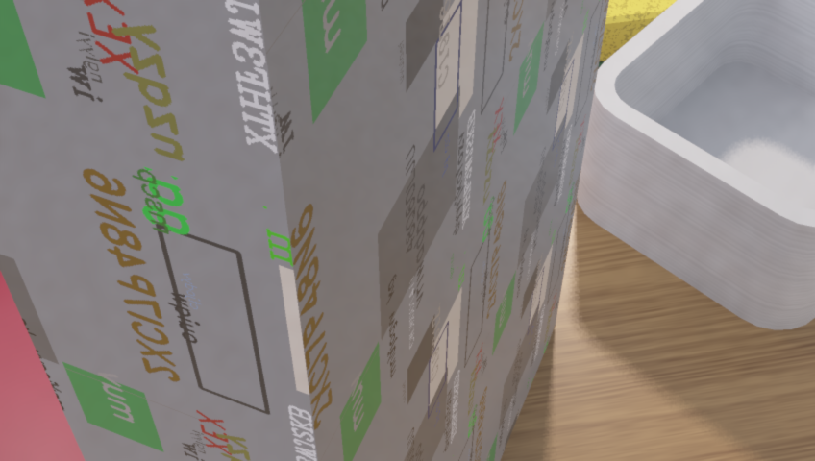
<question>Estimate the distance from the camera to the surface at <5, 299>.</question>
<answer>Roughly 18.5 in</answer>
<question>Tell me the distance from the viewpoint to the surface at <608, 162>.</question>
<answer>Roughly 18.4 in</answer>
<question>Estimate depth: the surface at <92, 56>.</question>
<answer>Roughly 5.3 in</answer>
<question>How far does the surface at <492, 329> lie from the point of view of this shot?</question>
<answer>Roughly 12.6 in</answer>
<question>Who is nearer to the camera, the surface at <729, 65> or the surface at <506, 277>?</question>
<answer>The surface at <506, 277></answer>
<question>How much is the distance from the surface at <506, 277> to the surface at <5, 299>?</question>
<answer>Roughly 9.5 in</answer>
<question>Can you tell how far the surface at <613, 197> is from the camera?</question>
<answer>Roughly 18.9 in</answer>
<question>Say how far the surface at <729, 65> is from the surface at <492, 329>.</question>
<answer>Roughly 11.2 in</answer>
